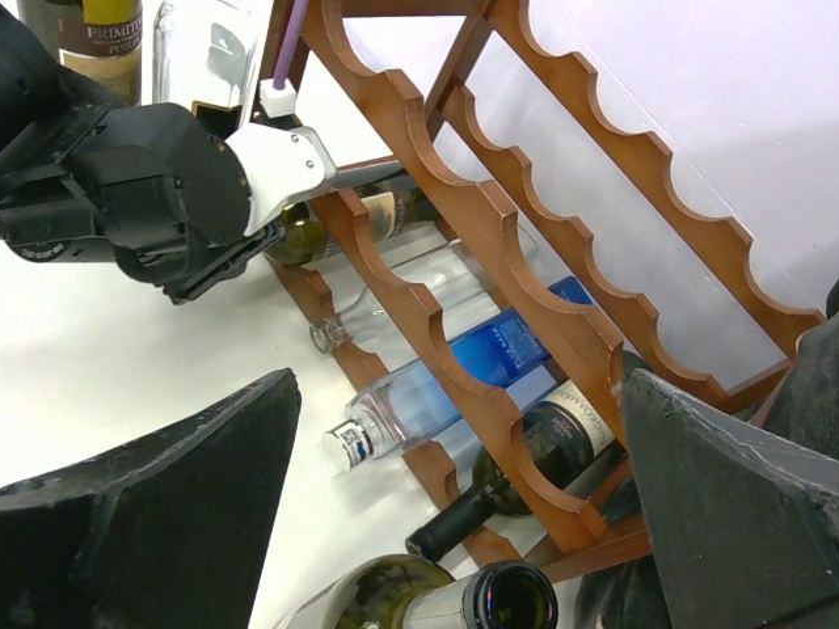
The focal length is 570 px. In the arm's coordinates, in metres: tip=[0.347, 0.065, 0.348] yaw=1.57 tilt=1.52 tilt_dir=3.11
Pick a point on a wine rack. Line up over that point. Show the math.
Wine rack: at (580, 330)
Spot straight below the gripper: (241, 594)
Error right in the image ≈ 0.116 m
Error up in the image ≈ 0.103 m
Image right, in the arm's axes = (cos(yaw), sin(yaw)) = (cos(1.57), sin(1.57)) = (0.001, 1.000)
Image up, in the arm's axes = (-sin(yaw), cos(yaw)) = (-1.000, 0.001)
Move = error right × image right + error up × image up = 0.116 × (0.001, 1.000) + 0.103 × (-1.000, 0.001) = (-0.103, 0.116) m
Goal = tip + move = (0.347, 0.065) + (-0.103, 0.116) = (0.244, 0.181) m
Length of the move = √((-0.103)² + 0.116²) = 0.155 m
Lined up before moving (within 0.02 m)? 0.155 ≥ 0.02, so no
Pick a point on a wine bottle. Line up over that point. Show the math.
Wine bottle: at (399, 592)
Spot straight below the gripper: (241, 594)
Error right in the image ≈ 0.041 m
Error up in the image ≈ -0.026 m
Image right, in the arm's axes = (cos(yaw), sin(yaw)) = (cos(1.57), sin(1.57)) = (0.001, 1.000)
Image up, in the arm's axes = (-sin(yaw), cos(yaw)) = (-1.000, 0.001)
Move = error right × image right + error up × image up = 0.041 × (0.001, 1.000) + (-0.026) × (-1.000, 0.001) = (0.026, 0.041) m
Goal = tip + move = (0.347, 0.065) + (0.026, 0.041) = (0.373, 0.106) m
Length of the move = √(0.026² + 0.041²) = 0.049 m
Lined up before moving (within 0.02 m)? 0.049 ≥ 0.02, so no
